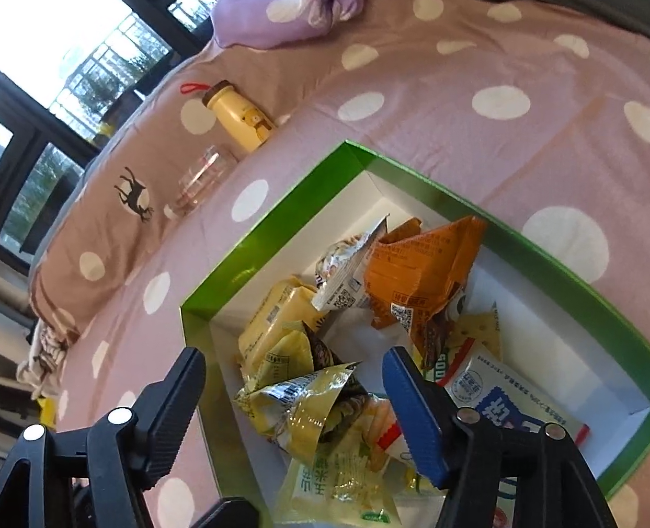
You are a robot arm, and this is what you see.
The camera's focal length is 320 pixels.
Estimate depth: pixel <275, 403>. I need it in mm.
It's roughly 136 mm from the lens.
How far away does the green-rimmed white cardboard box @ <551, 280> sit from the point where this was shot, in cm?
12.0 cm, roughly.
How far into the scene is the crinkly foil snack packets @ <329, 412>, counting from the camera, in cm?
It's 12.7 cm away.
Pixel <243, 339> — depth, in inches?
About 9.6 in.
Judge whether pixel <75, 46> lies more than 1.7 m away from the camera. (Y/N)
N.
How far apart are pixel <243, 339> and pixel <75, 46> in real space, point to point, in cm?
The distance is about 133.4 cm.
